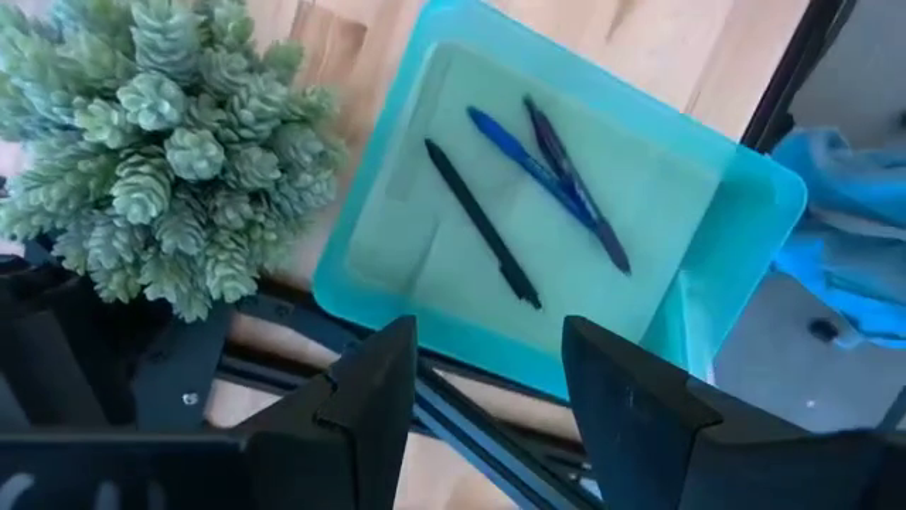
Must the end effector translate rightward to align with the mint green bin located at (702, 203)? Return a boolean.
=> True
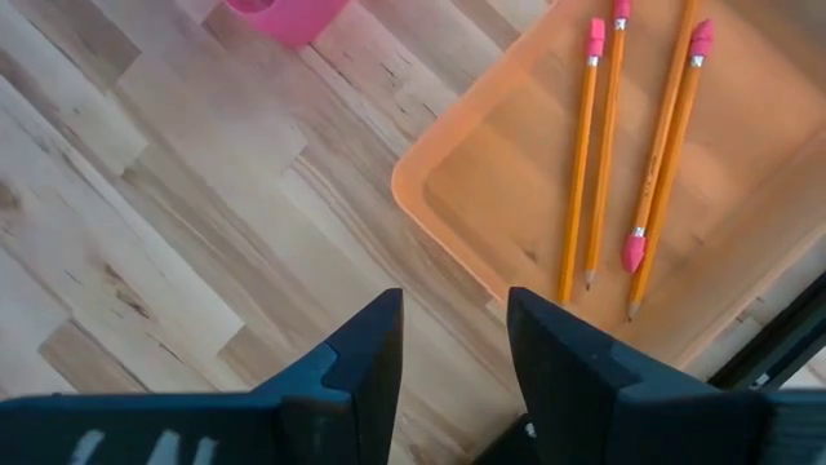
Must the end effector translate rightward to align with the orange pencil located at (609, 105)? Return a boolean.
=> True
